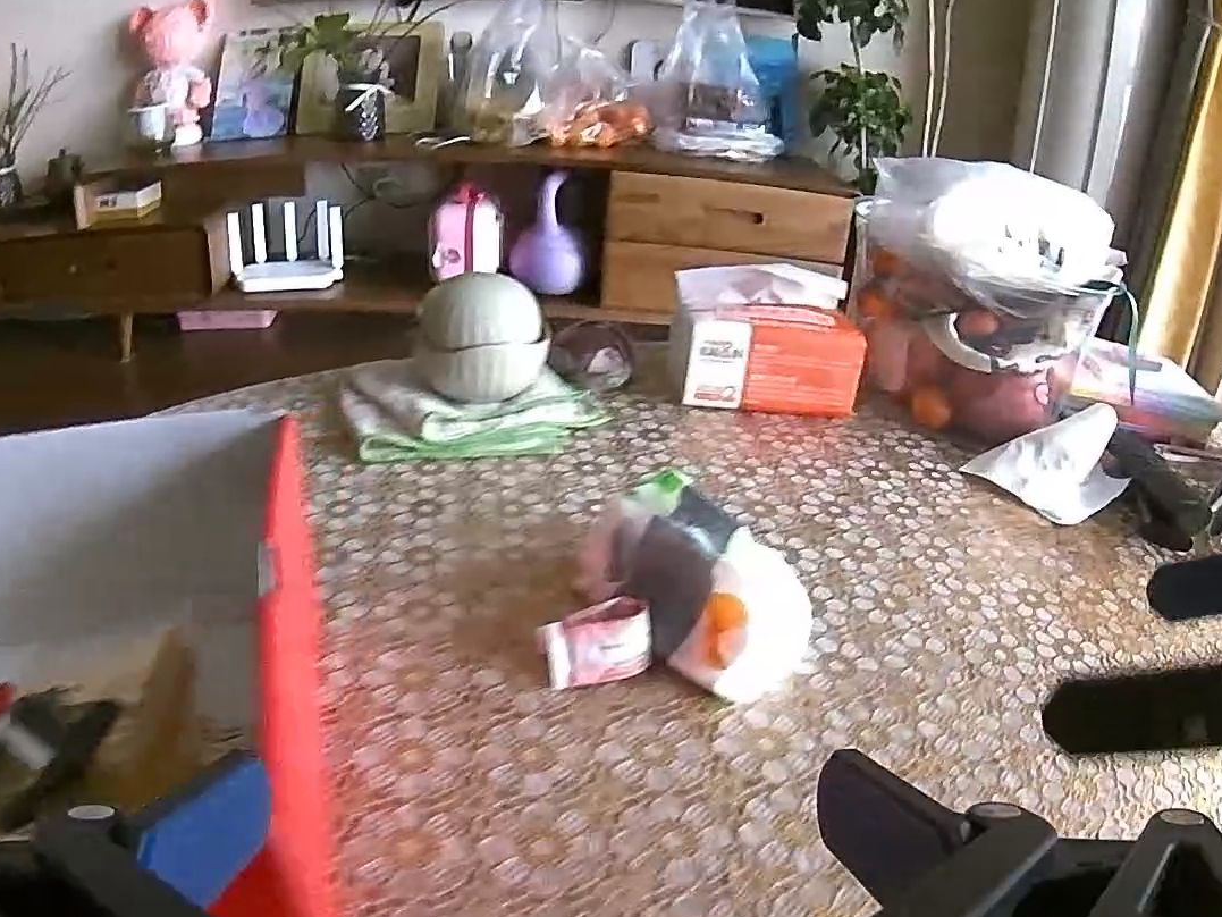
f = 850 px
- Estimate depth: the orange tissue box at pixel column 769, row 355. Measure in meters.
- approximately 0.553 m
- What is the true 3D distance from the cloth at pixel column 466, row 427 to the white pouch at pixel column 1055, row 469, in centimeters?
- approximately 40.3 cm
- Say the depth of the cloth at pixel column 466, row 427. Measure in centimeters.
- approximately 51.9 cm
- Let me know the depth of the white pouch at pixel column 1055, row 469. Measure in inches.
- approximately 20.3 in
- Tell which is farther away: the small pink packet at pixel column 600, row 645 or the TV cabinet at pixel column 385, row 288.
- the TV cabinet
